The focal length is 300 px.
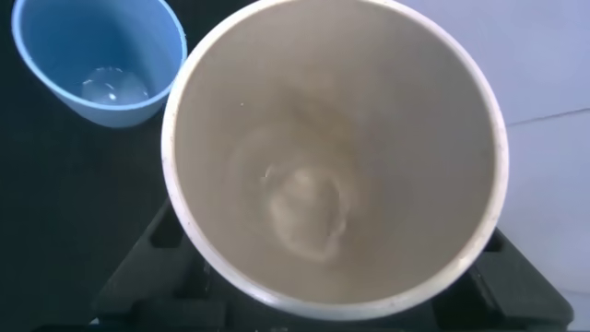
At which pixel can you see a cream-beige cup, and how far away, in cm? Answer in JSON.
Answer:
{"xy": [333, 158], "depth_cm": 14.1}

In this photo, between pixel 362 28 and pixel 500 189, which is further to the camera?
pixel 362 28

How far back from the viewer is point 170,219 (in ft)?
0.28

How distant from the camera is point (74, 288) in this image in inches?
8.76

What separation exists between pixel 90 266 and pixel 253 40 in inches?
9.20

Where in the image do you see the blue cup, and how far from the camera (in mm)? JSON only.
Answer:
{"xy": [97, 60], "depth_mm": 241}

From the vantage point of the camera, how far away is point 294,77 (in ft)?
0.35

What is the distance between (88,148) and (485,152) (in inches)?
10.56

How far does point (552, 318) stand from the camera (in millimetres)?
63

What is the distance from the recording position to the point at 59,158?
22.8cm

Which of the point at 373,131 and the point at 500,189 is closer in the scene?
the point at 500,189

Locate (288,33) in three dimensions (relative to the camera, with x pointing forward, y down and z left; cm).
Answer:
(8.9, -4.1, 0.1)

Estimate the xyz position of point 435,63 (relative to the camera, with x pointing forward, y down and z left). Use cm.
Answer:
(8.3, -3.0, -4.0)

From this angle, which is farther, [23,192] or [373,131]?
[23,192]

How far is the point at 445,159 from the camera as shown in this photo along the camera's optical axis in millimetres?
88

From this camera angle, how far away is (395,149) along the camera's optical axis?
0.367 ft

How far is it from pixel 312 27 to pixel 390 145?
52 mm

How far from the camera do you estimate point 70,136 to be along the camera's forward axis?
0.765 feet

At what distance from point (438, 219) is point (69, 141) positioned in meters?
0.27
